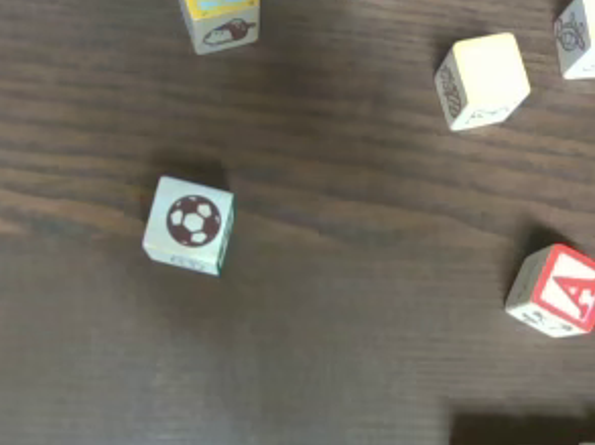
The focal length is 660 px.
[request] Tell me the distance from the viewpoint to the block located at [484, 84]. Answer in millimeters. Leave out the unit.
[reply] 286
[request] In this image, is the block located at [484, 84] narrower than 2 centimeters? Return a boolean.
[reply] false
